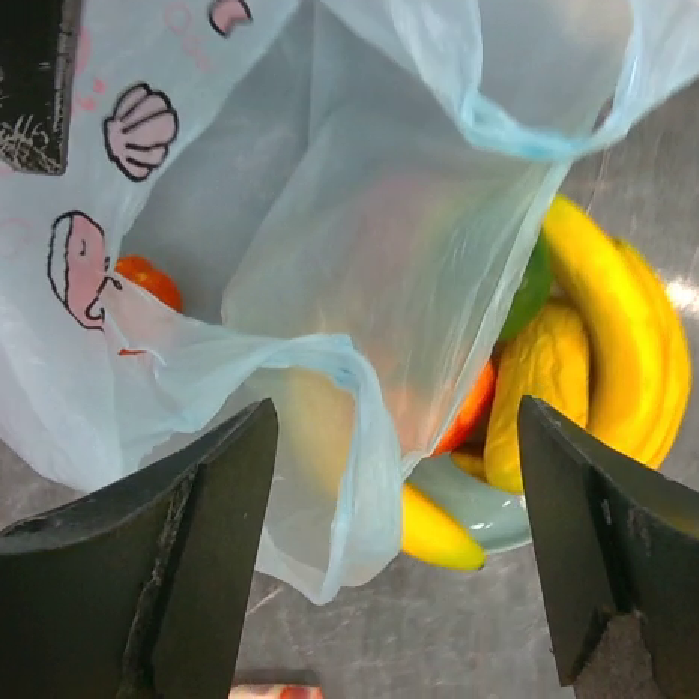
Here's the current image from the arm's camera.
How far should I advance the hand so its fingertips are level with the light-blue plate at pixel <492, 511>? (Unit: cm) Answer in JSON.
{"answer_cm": 6.8}
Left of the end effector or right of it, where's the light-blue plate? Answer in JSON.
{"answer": "right"}
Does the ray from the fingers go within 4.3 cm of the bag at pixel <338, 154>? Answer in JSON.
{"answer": false}
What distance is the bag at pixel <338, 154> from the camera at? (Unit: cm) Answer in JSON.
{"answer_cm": 39.2}
